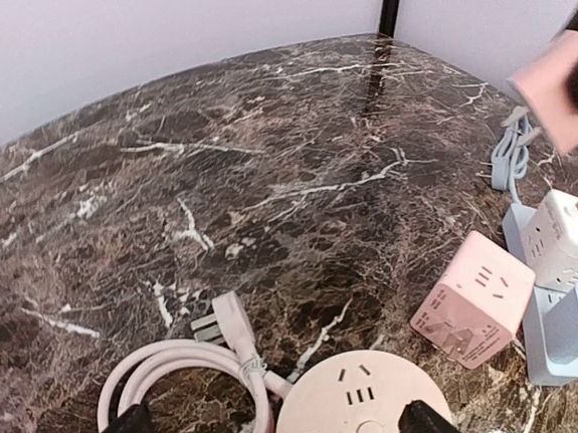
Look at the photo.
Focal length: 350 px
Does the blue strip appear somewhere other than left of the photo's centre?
yes
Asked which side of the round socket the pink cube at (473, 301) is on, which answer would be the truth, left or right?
right
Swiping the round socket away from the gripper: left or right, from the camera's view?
right
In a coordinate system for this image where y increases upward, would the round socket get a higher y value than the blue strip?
no
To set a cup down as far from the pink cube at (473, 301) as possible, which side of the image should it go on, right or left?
left
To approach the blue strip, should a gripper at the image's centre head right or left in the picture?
right
